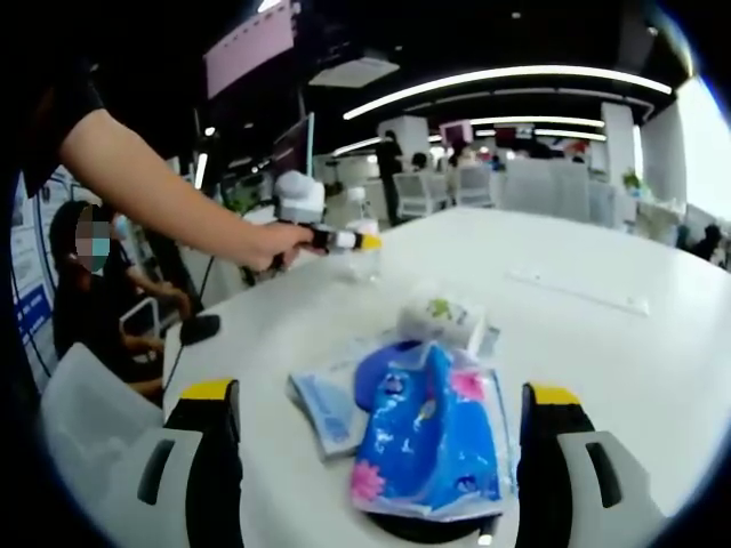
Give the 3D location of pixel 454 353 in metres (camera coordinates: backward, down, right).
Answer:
(-0.186, 0.062, 0.064)

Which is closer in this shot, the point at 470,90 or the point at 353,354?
the point at 353,354

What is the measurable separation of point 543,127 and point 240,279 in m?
6.14

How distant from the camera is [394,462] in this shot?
128 millimetres

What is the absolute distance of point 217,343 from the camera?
1.094ft

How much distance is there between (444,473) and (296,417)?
0.16m

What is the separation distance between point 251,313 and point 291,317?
0.327 ft

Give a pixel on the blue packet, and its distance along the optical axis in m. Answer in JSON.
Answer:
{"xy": [434, 440], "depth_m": 0.126}

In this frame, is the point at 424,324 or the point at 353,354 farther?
the point at 353,354

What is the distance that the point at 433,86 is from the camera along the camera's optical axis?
308.8cm

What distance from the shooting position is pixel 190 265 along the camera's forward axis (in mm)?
1392

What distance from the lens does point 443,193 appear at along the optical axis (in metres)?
2.49

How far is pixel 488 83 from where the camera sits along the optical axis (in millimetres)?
3174

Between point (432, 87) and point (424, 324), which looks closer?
point (424, 324)

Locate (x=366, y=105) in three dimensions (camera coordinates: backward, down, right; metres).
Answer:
(-3.954, -3.458, -0.204)

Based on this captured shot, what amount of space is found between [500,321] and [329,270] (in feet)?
1.26

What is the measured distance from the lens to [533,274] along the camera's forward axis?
38.6 cm

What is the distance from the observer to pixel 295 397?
0.23 m
